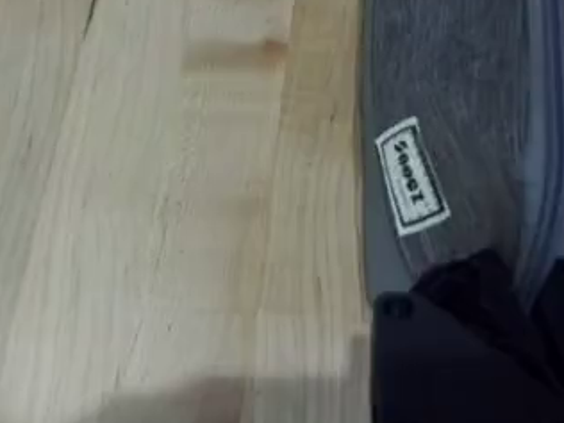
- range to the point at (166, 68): 29.5 centimetres
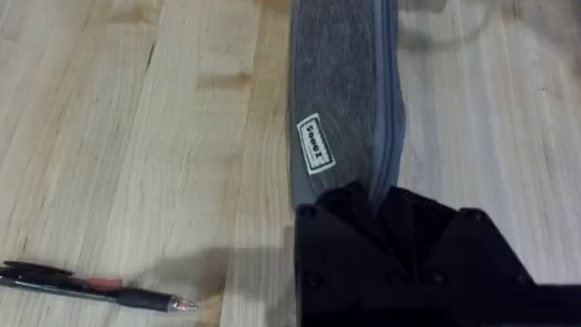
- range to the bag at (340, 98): 20.3 centimetres
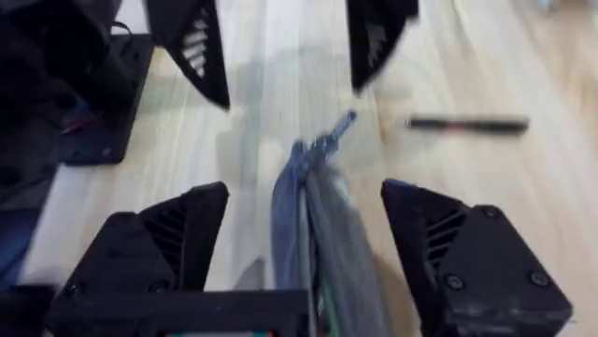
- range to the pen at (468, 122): 38.0 centimetres
